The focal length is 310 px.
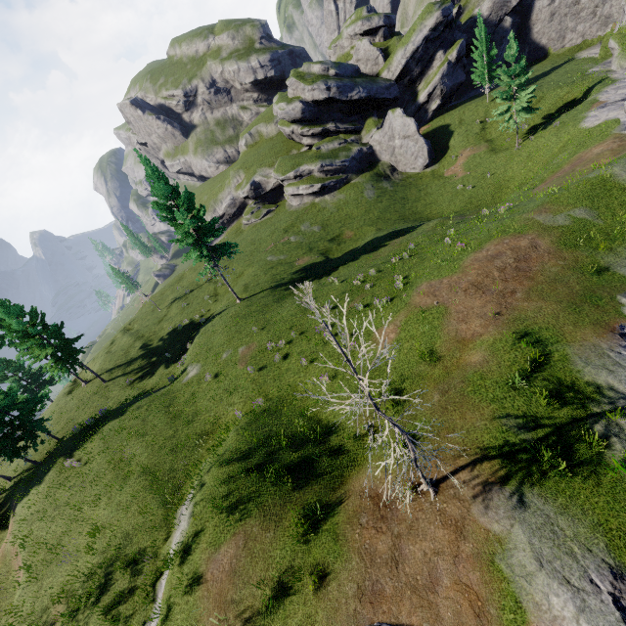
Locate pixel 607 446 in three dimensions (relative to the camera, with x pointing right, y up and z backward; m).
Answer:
(8.73, -3.95, -9.27)

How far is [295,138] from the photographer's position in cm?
5106

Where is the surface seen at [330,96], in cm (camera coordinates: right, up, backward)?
(248, 3136, -4531)

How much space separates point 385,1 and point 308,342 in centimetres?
8462

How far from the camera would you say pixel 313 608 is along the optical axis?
9.34 metres

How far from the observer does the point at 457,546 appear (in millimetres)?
8898

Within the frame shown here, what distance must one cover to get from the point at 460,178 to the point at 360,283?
1029 inches

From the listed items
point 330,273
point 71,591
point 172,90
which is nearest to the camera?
point 71,591

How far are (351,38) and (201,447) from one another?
6550cm

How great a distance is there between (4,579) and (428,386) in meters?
28.8

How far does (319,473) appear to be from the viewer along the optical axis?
13328 millimetres

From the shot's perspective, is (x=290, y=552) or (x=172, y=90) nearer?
(x=290, y=552)

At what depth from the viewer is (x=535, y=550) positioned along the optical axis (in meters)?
8.13

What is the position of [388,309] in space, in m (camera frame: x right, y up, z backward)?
(4.79, 0.22, -19.80)

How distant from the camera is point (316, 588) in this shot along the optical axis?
380 inches

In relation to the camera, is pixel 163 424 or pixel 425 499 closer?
pixel 425 499

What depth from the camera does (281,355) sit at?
72.1ft

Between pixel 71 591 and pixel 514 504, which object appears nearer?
pixel 514 504

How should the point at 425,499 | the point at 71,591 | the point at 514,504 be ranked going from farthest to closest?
the point at 71,591 > the point at 425,499 > the point at 514,504

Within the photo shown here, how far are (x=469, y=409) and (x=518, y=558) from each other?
4685mm

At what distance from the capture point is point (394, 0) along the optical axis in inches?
2682

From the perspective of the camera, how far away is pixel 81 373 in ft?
138

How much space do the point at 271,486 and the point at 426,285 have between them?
1409 cm
